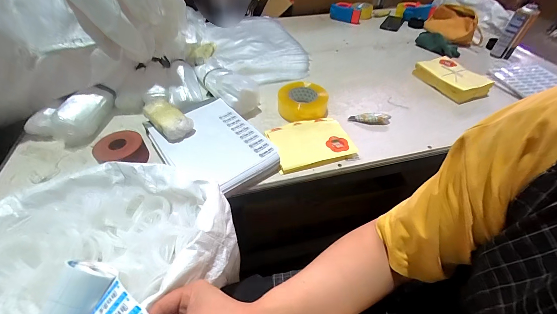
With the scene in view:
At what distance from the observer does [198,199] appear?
1.371 ft

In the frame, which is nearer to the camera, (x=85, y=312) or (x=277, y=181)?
(x=85, y=312)

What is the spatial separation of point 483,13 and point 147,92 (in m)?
1.53

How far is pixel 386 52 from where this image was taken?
3.282 feet

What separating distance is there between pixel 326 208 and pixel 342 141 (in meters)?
0.31

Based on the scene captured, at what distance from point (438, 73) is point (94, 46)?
3.232 feet

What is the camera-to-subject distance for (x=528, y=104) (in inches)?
8.48

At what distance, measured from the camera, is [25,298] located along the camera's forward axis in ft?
1.09

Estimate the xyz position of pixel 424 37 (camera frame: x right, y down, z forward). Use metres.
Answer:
(0.588, -0.480, 1.009)

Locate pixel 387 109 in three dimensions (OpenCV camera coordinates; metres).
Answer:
(0.316, -0.139, 0.731)

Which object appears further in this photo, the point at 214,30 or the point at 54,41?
the point at 214,30

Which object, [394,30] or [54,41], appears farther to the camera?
[394,30]

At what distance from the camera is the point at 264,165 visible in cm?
54.0

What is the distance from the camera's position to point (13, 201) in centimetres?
41.1

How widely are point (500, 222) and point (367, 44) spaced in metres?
0.98

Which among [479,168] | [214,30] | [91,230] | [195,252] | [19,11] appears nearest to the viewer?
[479,168]

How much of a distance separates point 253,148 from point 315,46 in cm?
60.2

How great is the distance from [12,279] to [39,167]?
33.6cm

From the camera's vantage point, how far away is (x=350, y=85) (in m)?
0.82

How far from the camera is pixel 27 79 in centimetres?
58.5

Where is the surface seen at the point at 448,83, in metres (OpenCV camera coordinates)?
(0.538, -0.233, 0.793)

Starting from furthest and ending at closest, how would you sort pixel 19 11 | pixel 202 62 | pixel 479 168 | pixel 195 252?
pixel 202 62, pixel 19 11, pixel 195 252, pixel 479 168

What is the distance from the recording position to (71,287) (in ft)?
0.96
